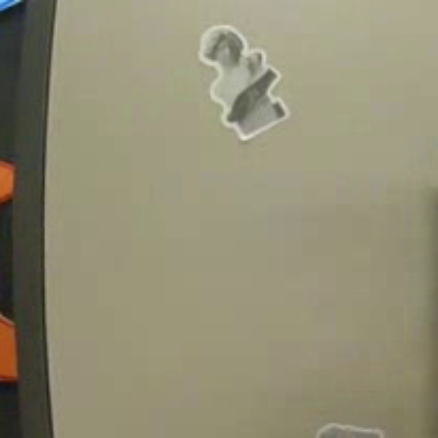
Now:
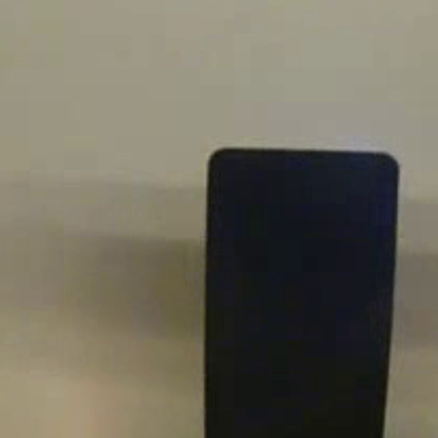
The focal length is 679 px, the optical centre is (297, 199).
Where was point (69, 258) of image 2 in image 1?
[380, 197]
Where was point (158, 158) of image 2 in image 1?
[427, 165]
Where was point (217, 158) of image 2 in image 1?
out of view
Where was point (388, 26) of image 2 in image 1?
out of view
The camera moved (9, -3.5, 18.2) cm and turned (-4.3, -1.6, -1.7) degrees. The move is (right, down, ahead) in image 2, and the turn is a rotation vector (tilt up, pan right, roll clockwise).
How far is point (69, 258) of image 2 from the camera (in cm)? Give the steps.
Same point in image 1: (380, 197)
Lens distortion: too large to triangulate
Depth by eye ≈ 12.2 cm
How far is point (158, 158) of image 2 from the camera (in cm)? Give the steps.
Same point in image 1: (427, 165)
Lens distortion: too large to triangulate
Depth by eye ≈ 12.1 cm
